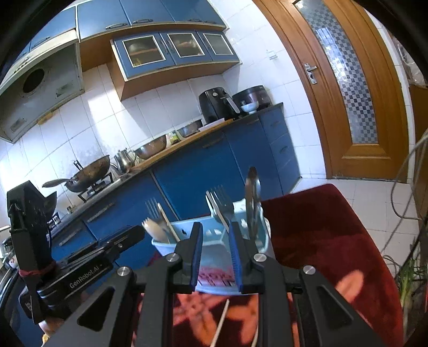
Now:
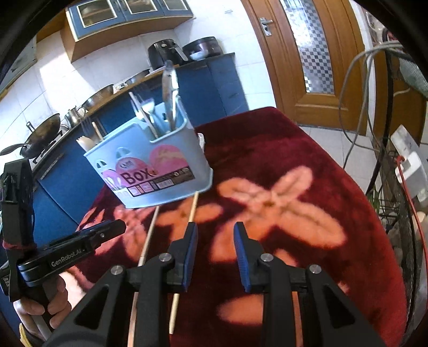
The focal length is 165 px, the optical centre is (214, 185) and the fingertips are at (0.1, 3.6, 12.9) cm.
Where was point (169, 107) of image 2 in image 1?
[251, 216]
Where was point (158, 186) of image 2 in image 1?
[230, 284]
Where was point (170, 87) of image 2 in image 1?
[253, 195]
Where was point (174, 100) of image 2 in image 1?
[257, 210]
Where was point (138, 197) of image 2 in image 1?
[207, 287]
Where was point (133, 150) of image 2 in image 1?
[215, 264]
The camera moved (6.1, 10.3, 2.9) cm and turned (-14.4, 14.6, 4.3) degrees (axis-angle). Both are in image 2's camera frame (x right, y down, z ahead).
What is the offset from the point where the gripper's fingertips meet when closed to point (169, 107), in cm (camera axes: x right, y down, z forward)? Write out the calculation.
Match in image 1: (251, 216)
Lens distortion: too large to triangulate
Estimated depth: about 21.9 cm
Right of the camera: about -6.6 cm
Down from the camera: about -11.7 cm
From the fingertips = (right, down, depth) - fingertips = (-6.6, -11.7, 21.9) - (0.1, 3.6, 12.9) = (-6.7, -15.3, 9.0) cm
Would closing now pinch that exact spot? no
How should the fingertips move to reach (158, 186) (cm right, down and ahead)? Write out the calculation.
Match in image 1: (230, 284)
Lens distortion: too large to triangulate
Estimated depth: about 25.2 cm
Right of the camera: about -9.0 cm
Down from the camera: about 0.1 cm
From the fingertips = (right, down, depth) - fingertips = (-9.0, 0.1, 25.2) - (0.1, 3.6, 12.9) = (-9.1, -3.5, 12.3) cm
Would closing now pinch that exact spot? no
